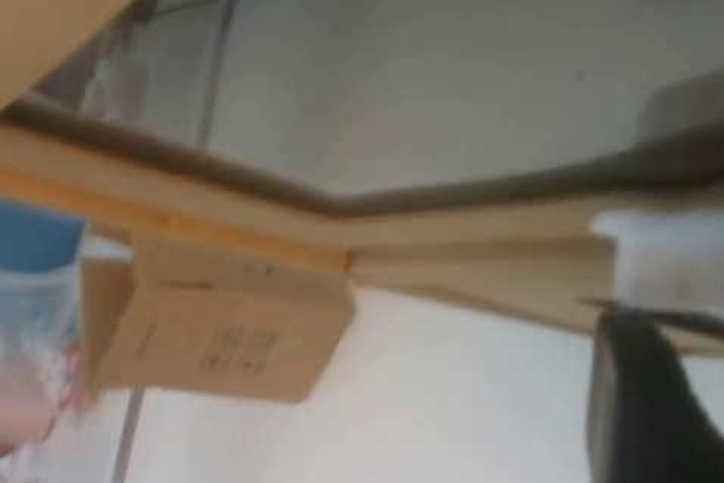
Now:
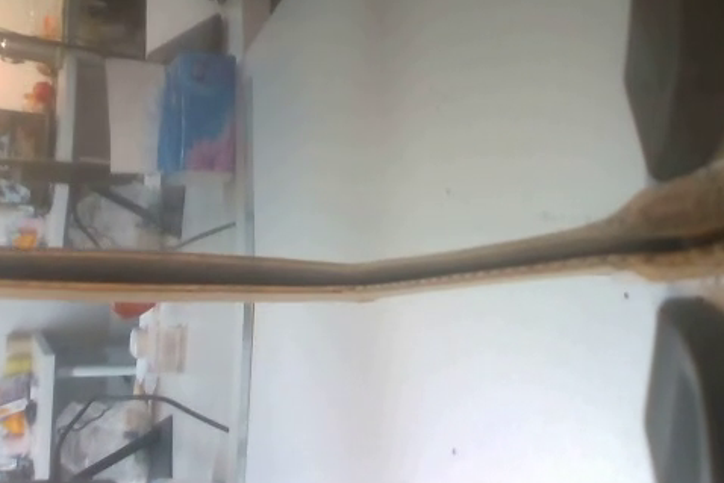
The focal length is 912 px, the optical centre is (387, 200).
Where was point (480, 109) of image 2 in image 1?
[390, 345]
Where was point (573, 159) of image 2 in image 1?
[473, 423]
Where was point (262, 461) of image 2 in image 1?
out of view
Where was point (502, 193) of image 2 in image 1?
[400, 436]
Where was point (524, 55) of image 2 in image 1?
[437, 305]
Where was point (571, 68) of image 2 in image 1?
[480, 332]
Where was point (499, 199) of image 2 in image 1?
[397, 441]
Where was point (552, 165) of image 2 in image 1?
[452, 423]
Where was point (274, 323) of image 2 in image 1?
out of view
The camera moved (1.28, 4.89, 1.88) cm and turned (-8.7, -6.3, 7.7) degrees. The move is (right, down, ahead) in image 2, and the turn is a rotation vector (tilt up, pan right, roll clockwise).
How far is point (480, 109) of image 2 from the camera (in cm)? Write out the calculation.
In image 1: (390, 345)
Lens distortion: small
Without the rotation = (390, 345) rotated by (8.7, 6.3, -7.7) degrees = (500, 198)
Shift in y = 198 - 109 = 89 px
Pixels from centre = 198 - 200 = -2 px
Depth = (focal length · move down - pixels from centre · move ahead) / shift = (912 · 4.89 - (-2) · 1.88) / 89 = (4459.68 - (-3.76)) / 89 = 4463.44 / 89 = 50.2 cm
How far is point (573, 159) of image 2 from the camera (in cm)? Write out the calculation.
In image 1: (473, 423)
Lens distortion: small
Without the rotation = (473, 423) rotated by (8.7, 6.3, -7.7) degrees = (592, 263)
Shift in y = 263 - 159 = 104 px
Pixels from centre = 263 - 200 = 63 px
Depth = (focal length · move down - pixels from centre · move ahead) / shift = (912 · 4.89 - 63 · 1.88) / 104 = (4459.68 - 118.44) / 104 = 4341.24 / 104 = 41.7 cm
